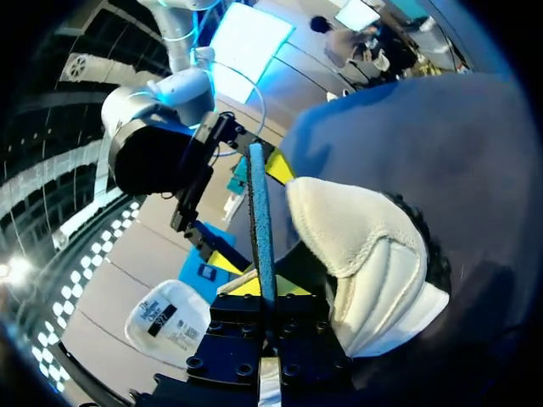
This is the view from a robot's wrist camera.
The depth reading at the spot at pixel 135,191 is 12.7 centimetres.
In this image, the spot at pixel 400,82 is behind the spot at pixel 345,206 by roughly 12.2 centimetres.
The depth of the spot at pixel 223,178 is 243.5 centimetres.
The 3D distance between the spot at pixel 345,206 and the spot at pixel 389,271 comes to 4.3 centimetres.
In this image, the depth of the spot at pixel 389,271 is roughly 7.3 centimetres.
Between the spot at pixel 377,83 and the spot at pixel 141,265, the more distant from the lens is the spot at pixel 141,265.
